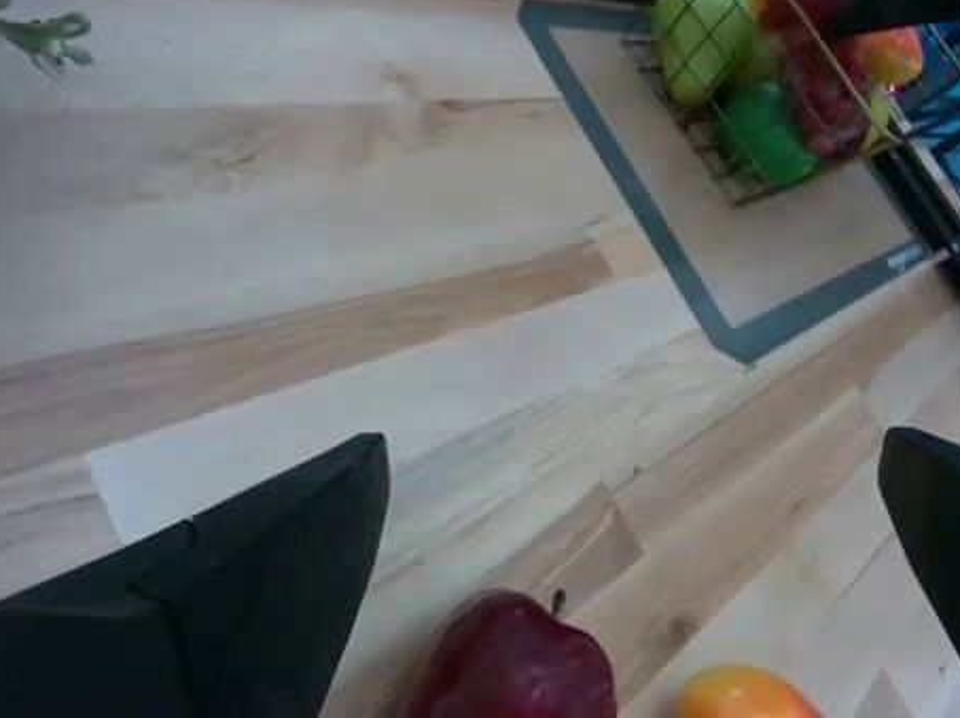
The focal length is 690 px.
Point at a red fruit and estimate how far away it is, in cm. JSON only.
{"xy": [516, 666], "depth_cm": 20.6}
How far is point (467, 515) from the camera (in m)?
0.285
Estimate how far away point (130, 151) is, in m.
0.268
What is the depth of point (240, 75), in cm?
31.4
